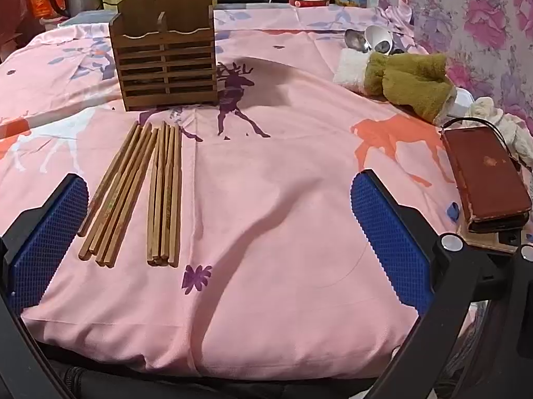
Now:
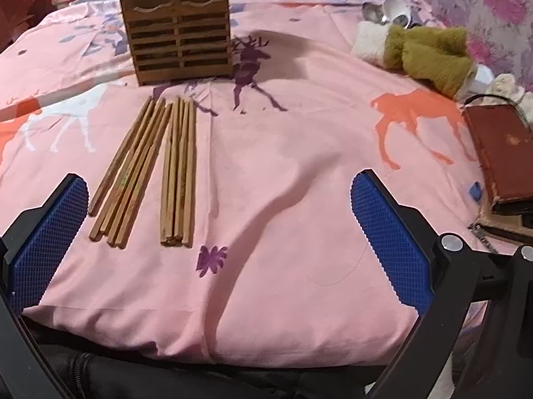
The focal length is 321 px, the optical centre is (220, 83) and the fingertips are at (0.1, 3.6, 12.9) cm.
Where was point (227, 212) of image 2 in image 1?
[211, 233]
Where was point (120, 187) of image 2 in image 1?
[108, 208]
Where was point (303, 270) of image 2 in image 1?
[285, 288]
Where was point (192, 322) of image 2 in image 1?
[178, 337]
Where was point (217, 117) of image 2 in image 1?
[201, 142]
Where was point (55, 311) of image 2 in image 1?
[45, 326]
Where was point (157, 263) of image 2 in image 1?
[144, 281]
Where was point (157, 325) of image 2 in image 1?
[145, 339]
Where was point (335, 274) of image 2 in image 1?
[316, 292]
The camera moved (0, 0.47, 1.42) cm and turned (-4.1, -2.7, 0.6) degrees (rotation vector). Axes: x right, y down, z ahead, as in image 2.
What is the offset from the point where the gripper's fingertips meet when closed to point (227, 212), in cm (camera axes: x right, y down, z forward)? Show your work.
Match in image 1: (211, 233)
Lens distortion: too large to triangulate
Depth by eye ≈ 26.3 cm
Right of the camera ≈ 0.6 cm
Down from the camera ≈ 11.1 cm
Offset = (right, down, depth) − fingertips = (0.6, 11.1, 26.3) − (0.1, 3.6, 12.9) = (0.5, 7.5, 13.4) cm
Is that point where the fingertips would close? no
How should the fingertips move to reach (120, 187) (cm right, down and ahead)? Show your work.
Match in image 1: (108, 208)
Lens distortion: too large to triangulate
Depth by eye ≈ 29.5 cm
Right of the camera ≈ -9.9 cm
Down from the camera ≈ 10.2 cm
Offset = (right, down, depth) − fingertips = (-9.9, 10.2, 29.5) − (0.1, 3.6, 12.9) = (-10.0, 6.6, 16.6) cm
Is that point where the fingertips would close? no
